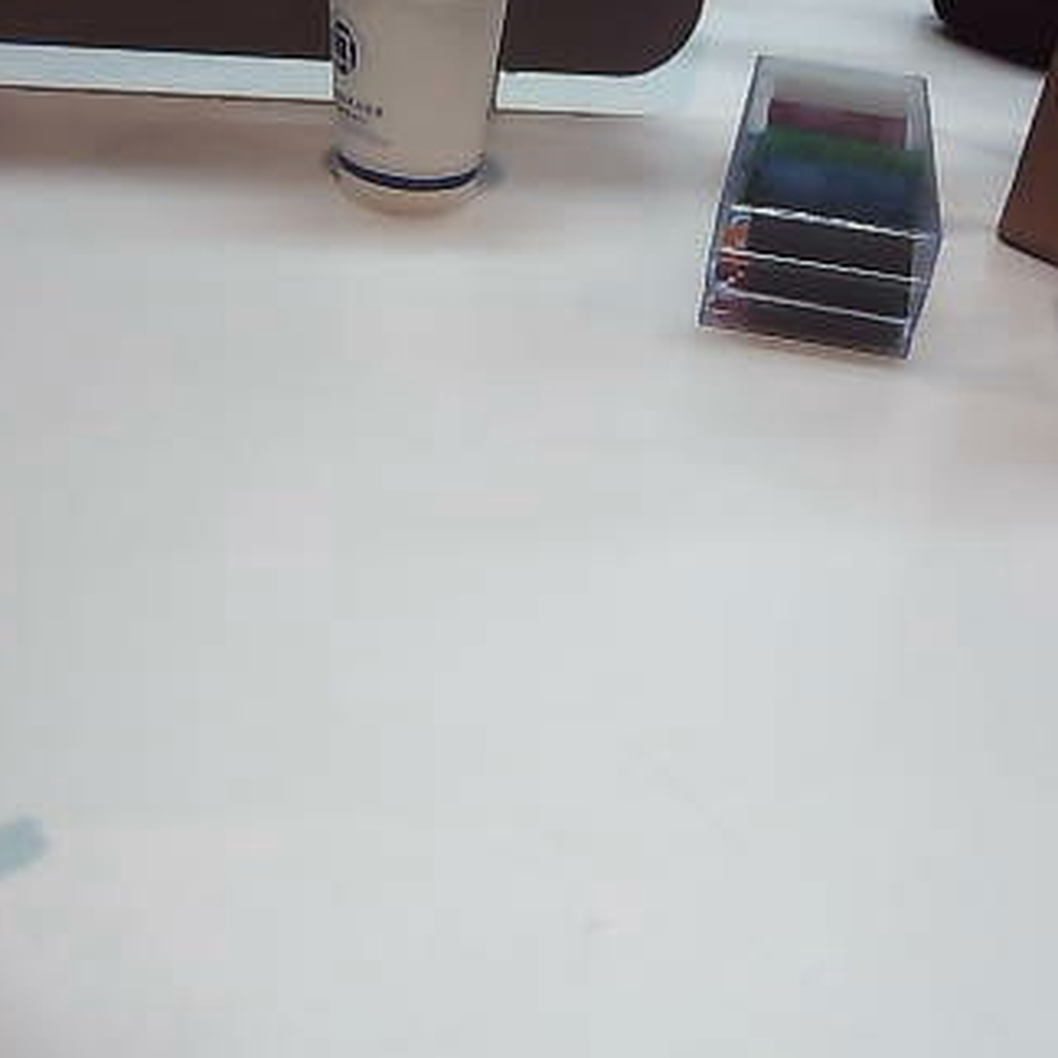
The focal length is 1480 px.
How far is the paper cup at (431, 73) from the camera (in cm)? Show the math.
True span ≈ 6.0 cm
Edges: (334, 73), (494, 73)
Span in pixels = 494 - 334 = 160 px
Distance = focal length · true span / span in pixels = 1480 · 6.0 / 160 = 55.5 cm
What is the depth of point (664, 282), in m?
0.551
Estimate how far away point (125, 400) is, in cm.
43.6
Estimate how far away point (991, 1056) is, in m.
0.269
